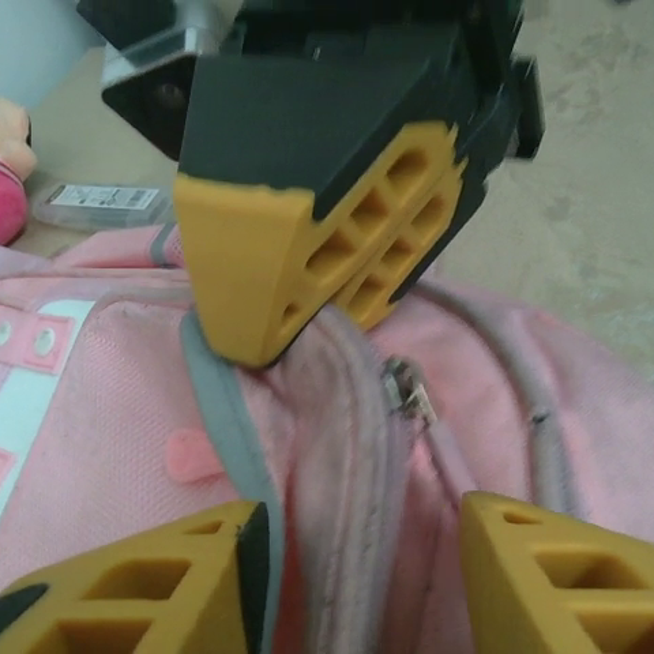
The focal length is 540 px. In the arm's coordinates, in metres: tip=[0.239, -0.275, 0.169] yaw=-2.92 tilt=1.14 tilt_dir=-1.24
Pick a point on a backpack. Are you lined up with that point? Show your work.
Backpack: at (368, 442)
Spot straight below the gripper: (370, 533)
Gap right in the picture: about 0.001 m
Gap up in the picture: about 0.016 m
Picture right, in the arm's axes = (cos(yaw), sin(yaw)) = (cos(-2.92), sin(-2.92)) = (-0.976, -0.220)
Picture up, in the arm's axes = (-sin(yaw), cos(yaw)) = (0.220, -0.976)
Move = gap right * picture right + gap up * picture up = 0.001 * (-0.976, -0.220) + 0.016 * (0.220, -0.976) = (0.003, -0.016) m
Target = tip + move = (0.239, -0.275) + (0.003, -0.016) = (0.242, -0.291) m
Length of the move = sqrt(0.003^2 + (-0.016)^2) = 0.016 m
Lined up (within 0.02 m)? 0.016 < 0.02, so yes
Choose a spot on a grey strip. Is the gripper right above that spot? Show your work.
Grey strip: at (232, 432)
Spot straight below the gripper: (370, 533)
Gap right in the picture: about -0.031 m
Gap up in the picture: about 0.023 m
Picture right, in the arm's axes = (cos(yaw), sin(yaw)) = (cos(-2.92), sin(-2.92)) = (-0.976, -0.220)
Picture up, in the arm's axes = (-sin(yaw), cos(yaw)) = (0.220, -0.976)
Move = gap right * picture right + gap up * picture up = -0.031 * (-0.976, -0.220) + 0.023 * (0.220, -0.976) = (0.035, -0.016) m
Target = tip + move = (0.239, -0.275) + (0.035, -0.016) = (0.274, -0.291) m
Length of the move = sqrt(0.035^2 + (-0.016)^2) = 0.038 m
Lined up (within 0.02 m)? 0.038 >= 0.02, so no
